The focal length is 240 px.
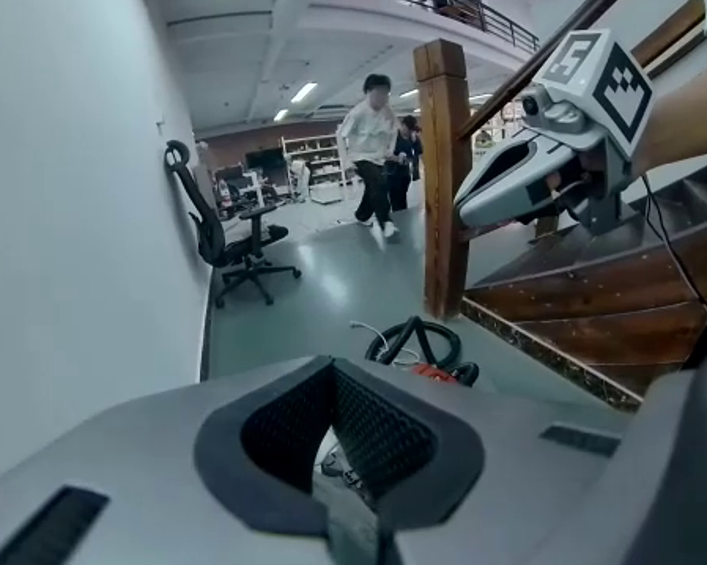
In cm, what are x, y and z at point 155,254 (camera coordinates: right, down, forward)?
(-82.2, -9.3, 79.2)

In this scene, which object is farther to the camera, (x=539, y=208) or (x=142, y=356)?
(x=142, y=356)

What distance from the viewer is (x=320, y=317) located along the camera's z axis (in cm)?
143.5

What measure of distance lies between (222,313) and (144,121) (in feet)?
4.184

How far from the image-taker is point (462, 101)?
73.7 cm

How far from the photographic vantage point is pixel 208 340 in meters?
1.222

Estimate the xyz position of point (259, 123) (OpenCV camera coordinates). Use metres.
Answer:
(-2.075, -3.505, 4.270)

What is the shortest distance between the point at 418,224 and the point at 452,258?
182.8cm

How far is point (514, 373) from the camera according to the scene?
92.1 cm

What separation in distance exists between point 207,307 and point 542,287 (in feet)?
5.982

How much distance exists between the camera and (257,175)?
4625 mm

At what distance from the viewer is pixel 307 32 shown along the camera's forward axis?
5.611 ft

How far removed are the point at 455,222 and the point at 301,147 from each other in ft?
15.738

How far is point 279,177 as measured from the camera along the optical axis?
188.02 inches

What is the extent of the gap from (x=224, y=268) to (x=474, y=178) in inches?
84.97

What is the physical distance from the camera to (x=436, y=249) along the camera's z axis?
3.619ft

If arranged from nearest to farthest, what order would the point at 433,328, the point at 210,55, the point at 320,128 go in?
the point at 433,328 → the point at 210,55 → the point at 320,128

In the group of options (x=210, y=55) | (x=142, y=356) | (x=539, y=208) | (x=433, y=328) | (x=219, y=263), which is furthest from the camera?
(x=210, y=55)

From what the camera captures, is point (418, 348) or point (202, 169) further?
point (202, 169)

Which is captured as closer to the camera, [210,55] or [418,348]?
[418,348]

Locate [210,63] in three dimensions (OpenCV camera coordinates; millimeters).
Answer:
(-2022, -3085, 2148)

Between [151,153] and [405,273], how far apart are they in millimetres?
1824

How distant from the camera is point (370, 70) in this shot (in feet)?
10.751
